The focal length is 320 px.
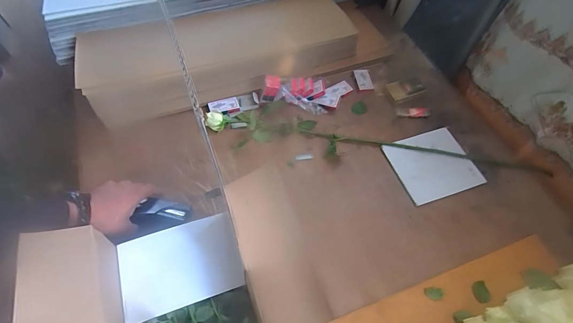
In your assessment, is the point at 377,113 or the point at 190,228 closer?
the point at 190,228

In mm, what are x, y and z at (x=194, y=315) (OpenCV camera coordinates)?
(-136, 228, 467)

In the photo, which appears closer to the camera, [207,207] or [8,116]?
[207,207]

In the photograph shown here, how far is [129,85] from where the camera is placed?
2.219ft

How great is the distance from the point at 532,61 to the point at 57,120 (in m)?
1.78

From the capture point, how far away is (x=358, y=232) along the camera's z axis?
0.61 meters

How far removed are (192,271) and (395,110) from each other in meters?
0.58

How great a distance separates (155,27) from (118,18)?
88 millimetres

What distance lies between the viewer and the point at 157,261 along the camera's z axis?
0.48 meters

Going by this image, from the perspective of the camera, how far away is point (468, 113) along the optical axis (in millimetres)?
812

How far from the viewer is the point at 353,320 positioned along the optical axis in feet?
1.75

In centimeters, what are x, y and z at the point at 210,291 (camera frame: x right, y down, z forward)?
(-11.1, 19.0, 46.4)

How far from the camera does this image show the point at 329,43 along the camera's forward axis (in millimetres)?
803

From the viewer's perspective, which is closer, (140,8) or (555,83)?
(555,83)

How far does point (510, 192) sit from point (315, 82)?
1.619 ft

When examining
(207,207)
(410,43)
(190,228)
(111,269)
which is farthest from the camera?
(410,43)

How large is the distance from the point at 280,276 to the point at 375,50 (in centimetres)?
72.4

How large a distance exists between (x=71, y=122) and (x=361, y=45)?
4.524 feet

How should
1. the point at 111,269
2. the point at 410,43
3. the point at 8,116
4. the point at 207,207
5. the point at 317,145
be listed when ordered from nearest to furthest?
the point at 111,269 → the point at 207,207 → the point at 317,145 → the point at 410,43 → the point at 8,116

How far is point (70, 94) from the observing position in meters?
1.52

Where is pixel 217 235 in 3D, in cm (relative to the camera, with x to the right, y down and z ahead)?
(-10.9, 11.7, 50.4)

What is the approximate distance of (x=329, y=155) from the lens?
0.69 m

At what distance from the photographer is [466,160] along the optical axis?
2.341ft
